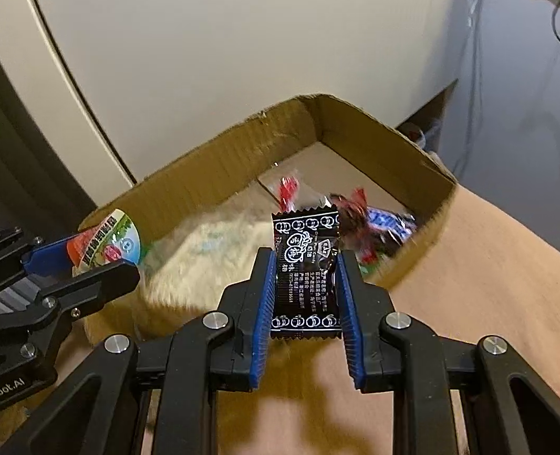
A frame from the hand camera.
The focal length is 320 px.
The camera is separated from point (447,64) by 19.4 in.
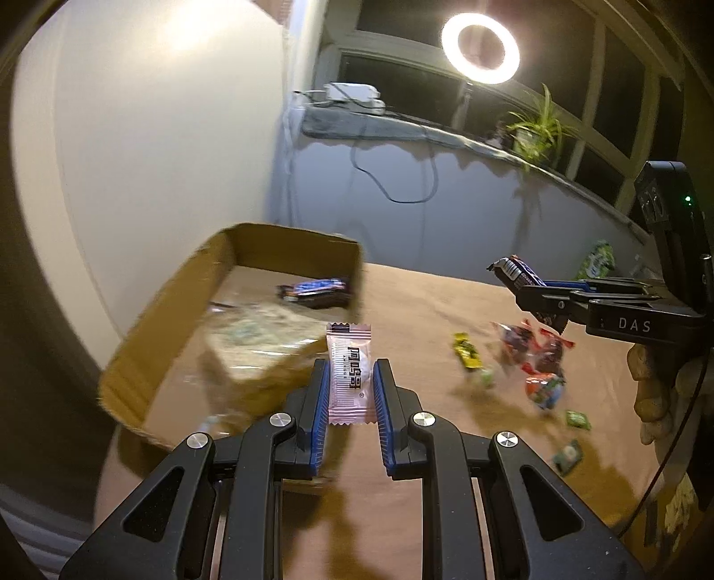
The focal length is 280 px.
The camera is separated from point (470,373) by 10.3 in.
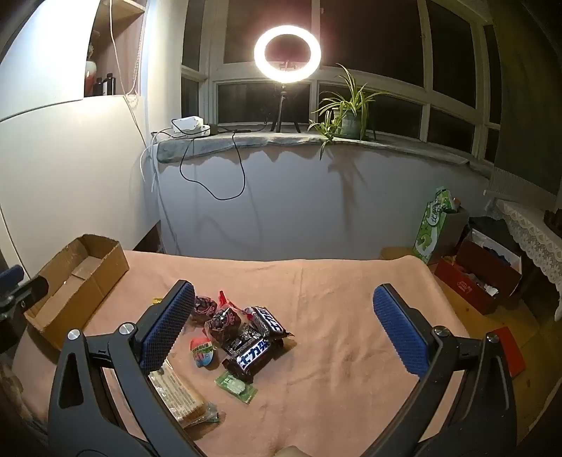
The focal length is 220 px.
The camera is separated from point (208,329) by 9.7 in.
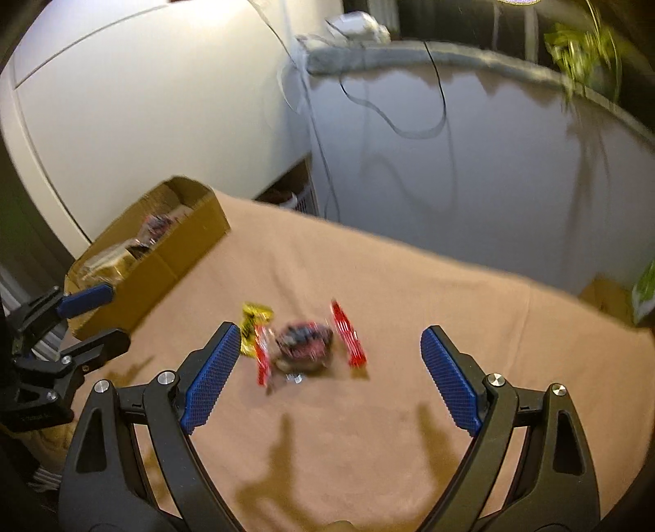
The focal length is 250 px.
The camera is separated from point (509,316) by 7.0 in.
